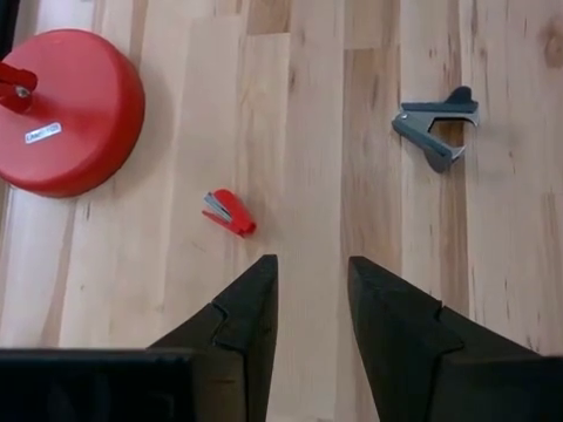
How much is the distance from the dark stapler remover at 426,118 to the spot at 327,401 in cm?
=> 21.1
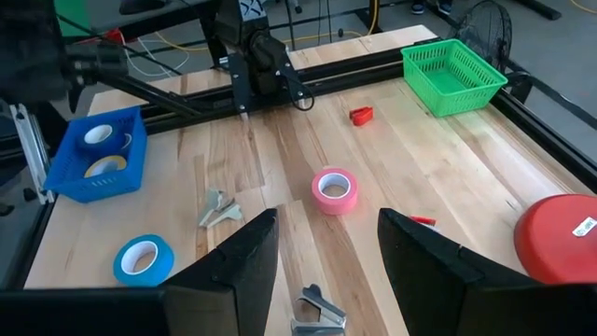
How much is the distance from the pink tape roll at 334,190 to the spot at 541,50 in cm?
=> 251.5
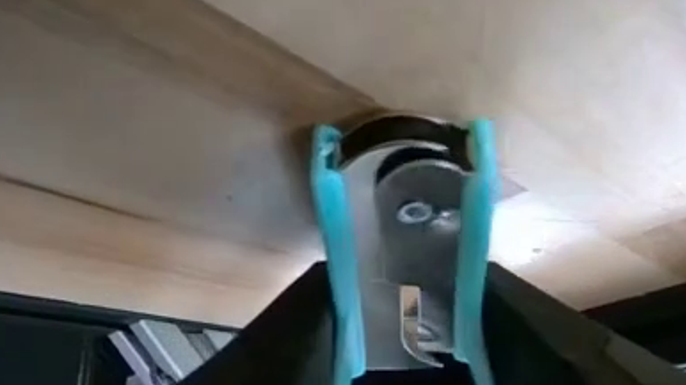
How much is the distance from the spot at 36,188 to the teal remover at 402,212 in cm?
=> 5.3
